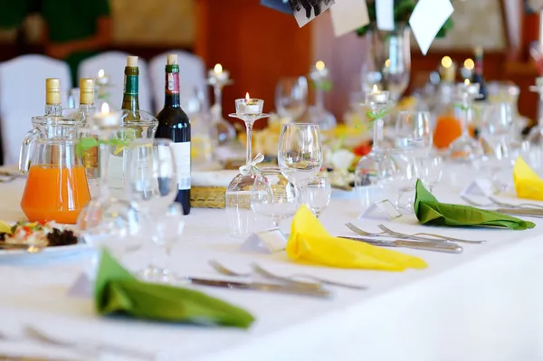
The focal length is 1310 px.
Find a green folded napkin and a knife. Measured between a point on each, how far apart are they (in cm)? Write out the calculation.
Green folded napkin: pixel (159, 299), depth: about 170.2 cm
Knife: pixel (262, 288), depth: about 187.1 cm
Difference in the image plane: about 13.3 cm
Depth difference = 187.1 - 170.2 = 16.9 cm
Straight-line distance = sqrt(difference in the image plane^2 + depth difference^2) = sqrt(13.3^2 + 16.9^2) = 21.5 cm
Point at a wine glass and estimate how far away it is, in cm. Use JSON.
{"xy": [152, 191], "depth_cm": 185.4}
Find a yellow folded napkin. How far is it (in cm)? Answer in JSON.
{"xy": [339, 249], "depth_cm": 204.1}
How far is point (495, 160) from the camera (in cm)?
294.7
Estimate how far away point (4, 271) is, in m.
1.963
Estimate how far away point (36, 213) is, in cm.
231.5
